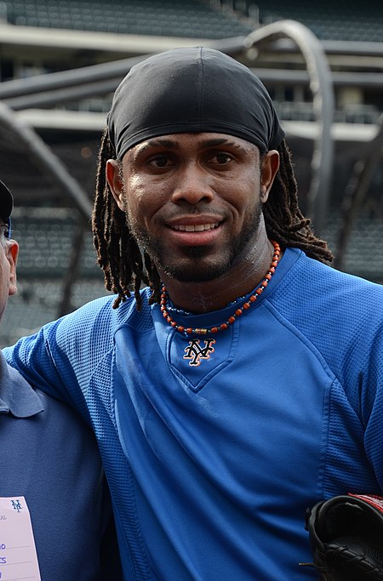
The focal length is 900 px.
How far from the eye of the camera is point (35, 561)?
202 centimetres

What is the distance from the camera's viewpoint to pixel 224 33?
26375 mm

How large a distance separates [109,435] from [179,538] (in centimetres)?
35

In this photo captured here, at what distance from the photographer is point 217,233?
6.54 feet

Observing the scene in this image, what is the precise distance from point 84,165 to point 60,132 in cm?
1247

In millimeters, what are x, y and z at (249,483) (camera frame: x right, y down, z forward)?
(124, 410, 1903)

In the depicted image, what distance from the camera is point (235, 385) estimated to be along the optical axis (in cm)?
197

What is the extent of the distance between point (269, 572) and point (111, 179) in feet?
3.32

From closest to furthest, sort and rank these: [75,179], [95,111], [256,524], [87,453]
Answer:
[256,524], [87,453], [75,179], [95,111]

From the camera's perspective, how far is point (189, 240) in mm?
1984

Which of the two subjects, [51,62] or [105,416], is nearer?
[105,416]

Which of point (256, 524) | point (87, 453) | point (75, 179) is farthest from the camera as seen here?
point (75, 179)

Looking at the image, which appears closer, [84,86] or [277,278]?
[277,278]

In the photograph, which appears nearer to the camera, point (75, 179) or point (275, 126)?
point (275, 126)

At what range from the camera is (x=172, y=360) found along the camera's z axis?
2096mm

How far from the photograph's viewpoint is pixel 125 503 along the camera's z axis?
2.08 metres

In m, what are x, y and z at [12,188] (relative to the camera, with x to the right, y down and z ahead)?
(-2.19, -1.25, 10.98)

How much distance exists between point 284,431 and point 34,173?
29.0 ft

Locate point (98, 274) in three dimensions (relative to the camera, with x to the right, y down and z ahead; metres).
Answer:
(-1.56, -0.27, 15.03)

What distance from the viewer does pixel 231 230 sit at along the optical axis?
200 cm

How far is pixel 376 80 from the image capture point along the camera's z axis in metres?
10.4

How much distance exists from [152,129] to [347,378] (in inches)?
26.7

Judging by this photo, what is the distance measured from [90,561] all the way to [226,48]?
26.4ft
